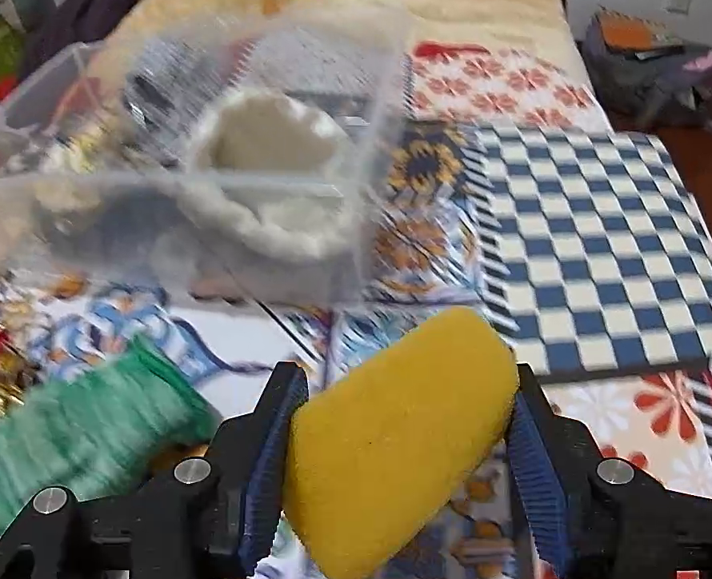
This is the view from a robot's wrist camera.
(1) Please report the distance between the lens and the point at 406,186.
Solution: ~26.1 centimeters
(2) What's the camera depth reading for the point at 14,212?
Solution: ~20.2 centimeters
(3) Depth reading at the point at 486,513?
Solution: ~15.3 centimeters
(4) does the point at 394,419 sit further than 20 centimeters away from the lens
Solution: no
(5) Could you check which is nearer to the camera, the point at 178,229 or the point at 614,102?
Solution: the point at 178,229
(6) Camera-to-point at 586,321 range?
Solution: ~19.6 centimeters
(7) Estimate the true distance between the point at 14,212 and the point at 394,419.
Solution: ~21.7 centimeters
